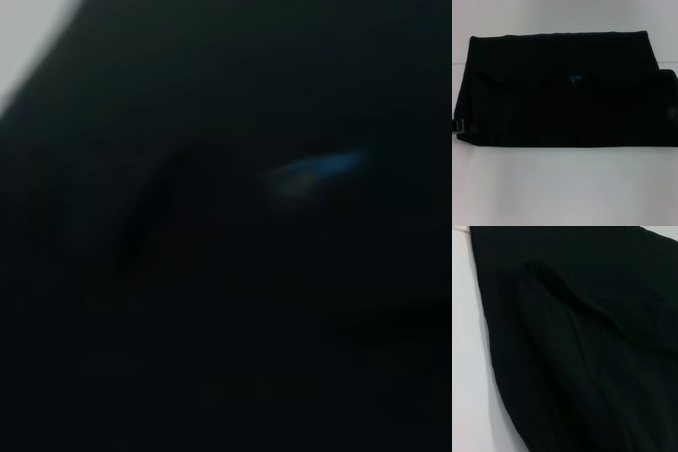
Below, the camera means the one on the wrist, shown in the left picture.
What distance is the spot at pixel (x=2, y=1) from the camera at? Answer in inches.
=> around 32.6 inches
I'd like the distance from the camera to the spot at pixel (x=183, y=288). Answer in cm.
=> around 46.1 centimeters
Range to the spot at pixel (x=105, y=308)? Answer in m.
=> around 0.480 meters
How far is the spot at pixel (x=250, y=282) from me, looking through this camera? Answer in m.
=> around 0.439 meters
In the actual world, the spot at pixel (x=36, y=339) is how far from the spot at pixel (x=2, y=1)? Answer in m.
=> around 0.414 meters
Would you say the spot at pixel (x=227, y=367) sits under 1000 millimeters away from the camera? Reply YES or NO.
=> YES
